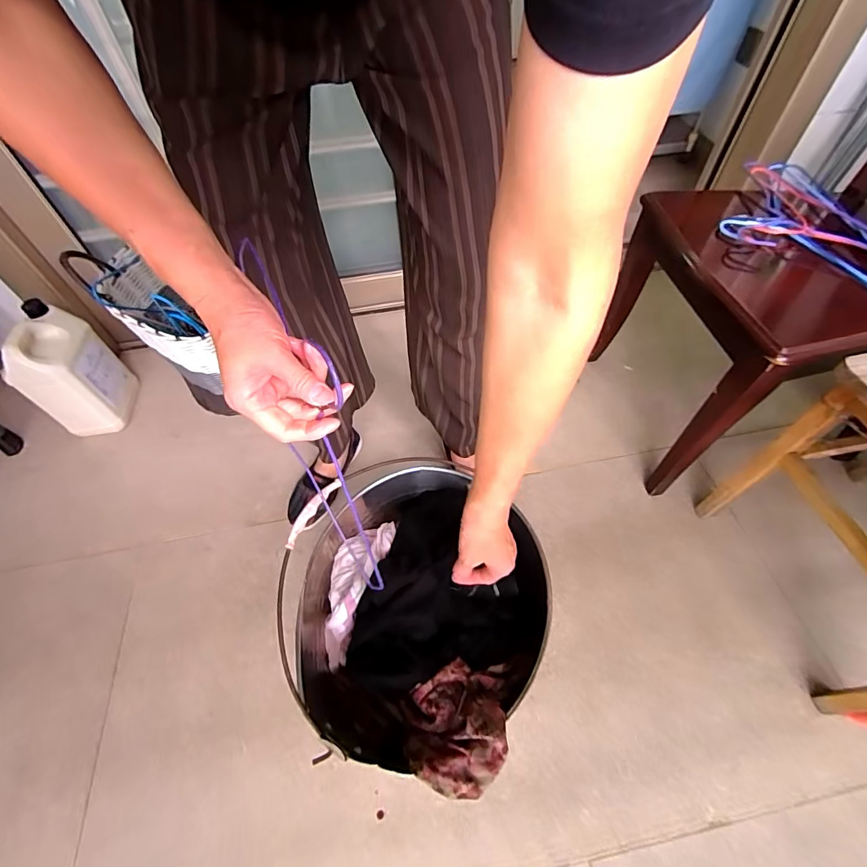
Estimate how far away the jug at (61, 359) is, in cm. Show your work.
Edges: (13, 327), (130, 419)
Physical span ≈ 34.2 cm
Apparent span = √((130 - 13)² + (419 - 327)²) = 149 px
Focal length ≈ 430 px
Depth = focal length × physical span / apparent span = 430 × 34.2 / 149 = 98.7 cm
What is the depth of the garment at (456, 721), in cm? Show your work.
Edges: (457, 659), (457, 799)
Physical span ≈ 14.9 cm
Apparent span = 799 - 659 = 140 px
Depth = focal length × physical span / apparent span = 430 × 14.9 / 140 = 45.8 cm
